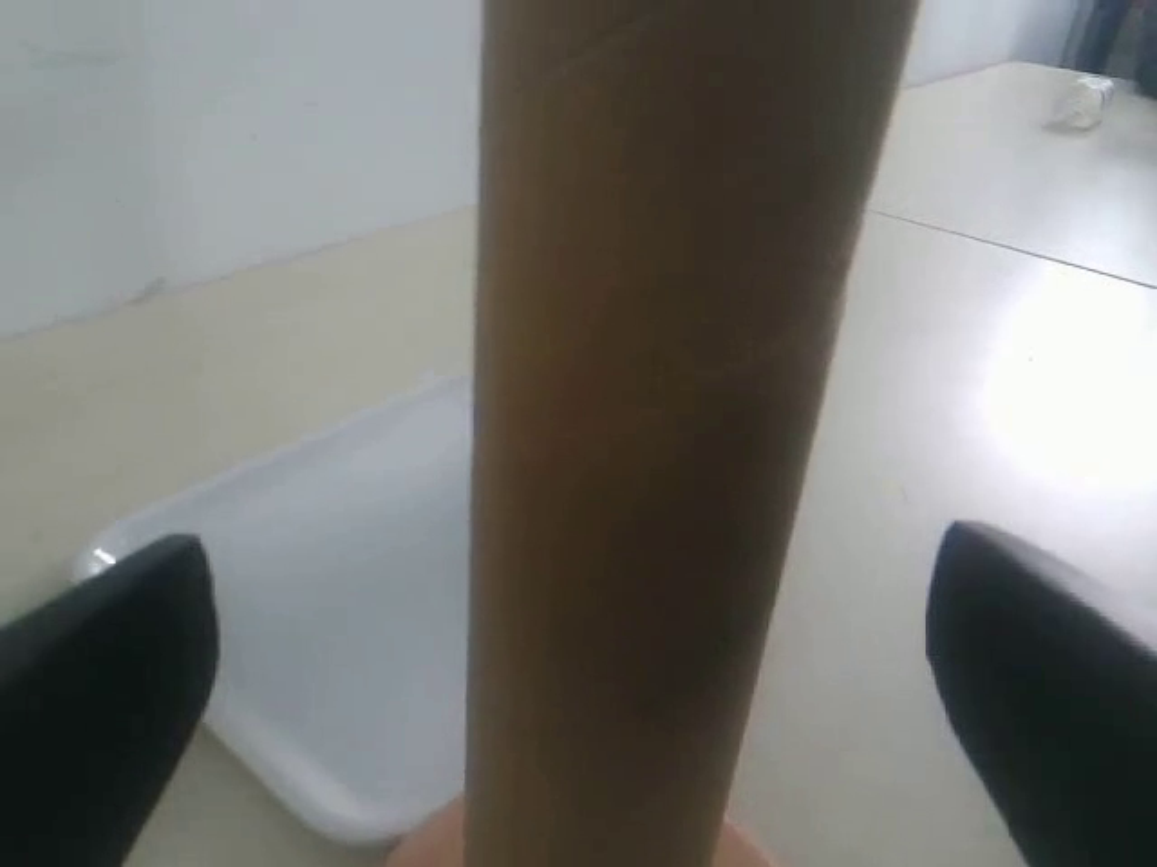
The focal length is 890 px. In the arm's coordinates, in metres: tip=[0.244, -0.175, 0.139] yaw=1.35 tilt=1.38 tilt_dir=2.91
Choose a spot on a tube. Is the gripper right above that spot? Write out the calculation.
Tube: pixel (669, 398)
Where the gripper would land: below the picture
Gap right in the picture ~ 0.007 m
Gap up in the picture ~ 0.009 m
Picture right, in the arm's axes = (cos(yaw), sin(yaw)) = (cos(1.35), sin(1.35)) = (0.219, 0.976)
Picture up, in the arm's axes = (-sin(yaw), cos(yaw)) = (-0.976, 0.219)
Move = gap right * picture right + gap up * picture up = 0.007 * (0.219, 0.976) + 0.009 * (-0.976, 0.219) = (-0.007, 0.009) m
Goal = tip + move = (0.244, -0.175) + (-0.007, 0.009) = (0.237, -0.166) m
Length of the move = sqrt((-0.007)**2 + 0.009**2) = 0.011 m
Lined up (within 0.02 m)? 0.011 < 0.02, so yes
